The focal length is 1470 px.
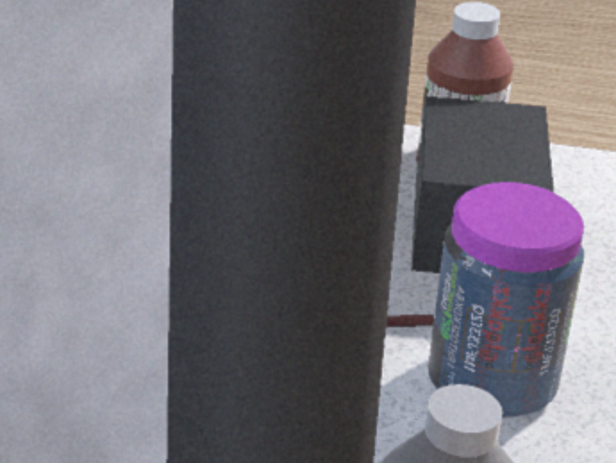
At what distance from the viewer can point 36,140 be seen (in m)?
0.529

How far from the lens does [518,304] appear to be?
782 millimetres

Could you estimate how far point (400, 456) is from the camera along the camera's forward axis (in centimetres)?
63.3

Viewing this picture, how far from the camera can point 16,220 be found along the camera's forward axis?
1.768 ft

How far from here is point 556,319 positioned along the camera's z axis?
79.6 cm

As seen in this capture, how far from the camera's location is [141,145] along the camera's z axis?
0.577 m

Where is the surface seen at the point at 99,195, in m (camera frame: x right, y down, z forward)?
(-0.082, -0.014, 0.569)

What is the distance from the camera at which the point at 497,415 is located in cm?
61.3

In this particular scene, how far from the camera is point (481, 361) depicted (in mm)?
807

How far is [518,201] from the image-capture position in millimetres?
806
